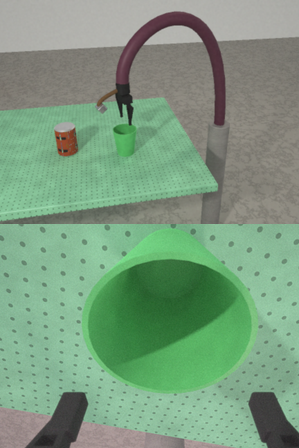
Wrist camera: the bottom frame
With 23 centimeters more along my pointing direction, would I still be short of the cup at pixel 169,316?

Nope.

